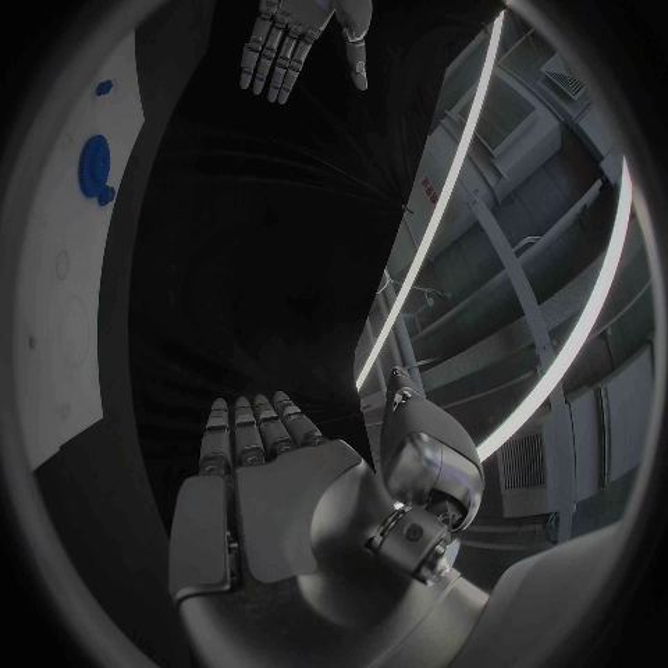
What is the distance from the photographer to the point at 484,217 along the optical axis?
146.2cm

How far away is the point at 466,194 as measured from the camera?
159.1cm
